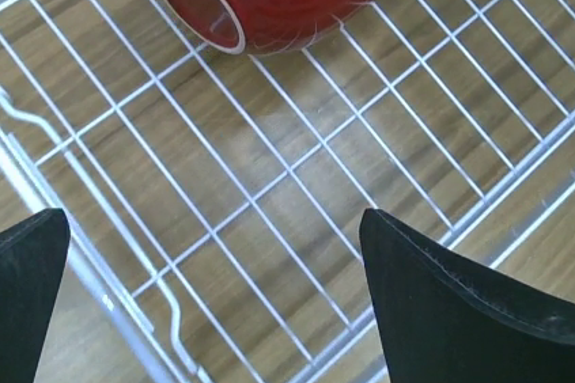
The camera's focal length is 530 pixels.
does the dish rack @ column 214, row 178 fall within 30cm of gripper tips Yes.
